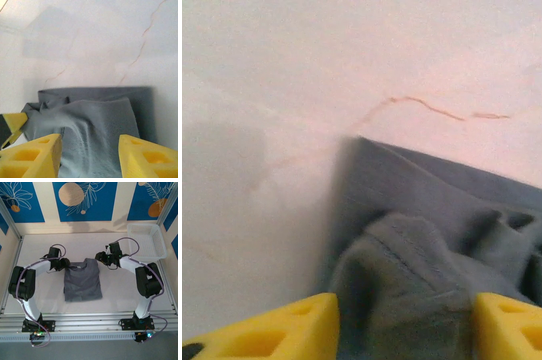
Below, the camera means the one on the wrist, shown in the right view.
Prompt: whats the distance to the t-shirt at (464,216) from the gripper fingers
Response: 0.059 m

